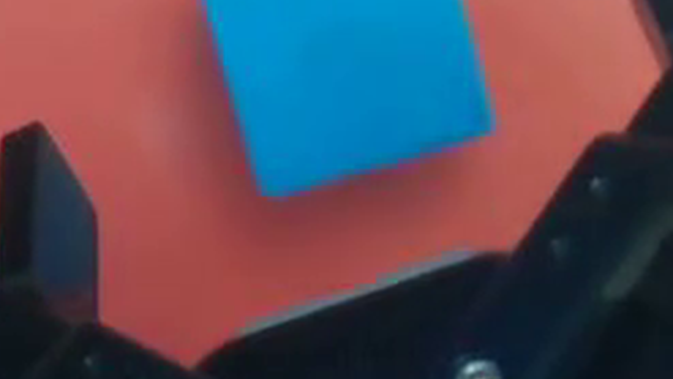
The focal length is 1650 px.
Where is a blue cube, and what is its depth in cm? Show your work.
Location: (344, 42)
Endpoints: (226, 85), (464, 15)
Apparent size = √((464 - 226)² + (85 - 15)²) = 248 px
True size ≈ 5.1 cm
Distance = focal length · true size / apparent size = 1650 · 5.1 / 248 = 33.9 cm
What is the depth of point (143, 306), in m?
0.408
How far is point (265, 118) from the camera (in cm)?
35.3
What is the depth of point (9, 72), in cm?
39.9
